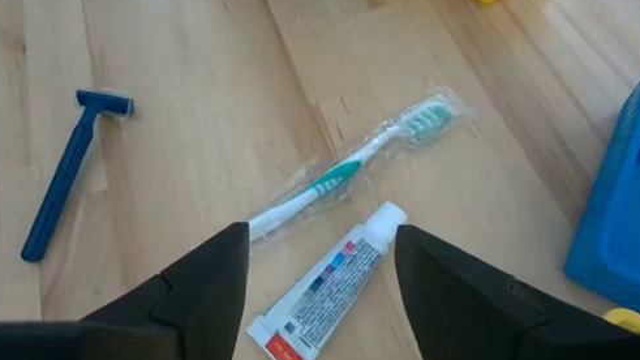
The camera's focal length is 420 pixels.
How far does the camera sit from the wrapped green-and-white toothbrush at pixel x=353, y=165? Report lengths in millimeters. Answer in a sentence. The camera is separated from the wrapped green-and-white toothbrush at pixel x=353, y=165 by 253 mm.
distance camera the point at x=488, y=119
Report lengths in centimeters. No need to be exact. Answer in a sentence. The point at x=488, y=119 is at a depth of 28 cm.
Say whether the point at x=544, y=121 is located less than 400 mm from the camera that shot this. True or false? true
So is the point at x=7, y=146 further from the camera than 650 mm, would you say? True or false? false
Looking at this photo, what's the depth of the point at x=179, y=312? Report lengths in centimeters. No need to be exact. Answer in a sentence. The range from the camera to the point at x=179, y=312 is 6 cm.
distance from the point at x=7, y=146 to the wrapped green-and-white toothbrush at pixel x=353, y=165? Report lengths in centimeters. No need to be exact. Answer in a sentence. A string stretched from the point at x=7, y=146 to the wrapped green-and-white toothbrush at pixel x=353, y=165 would measure 23 cm.
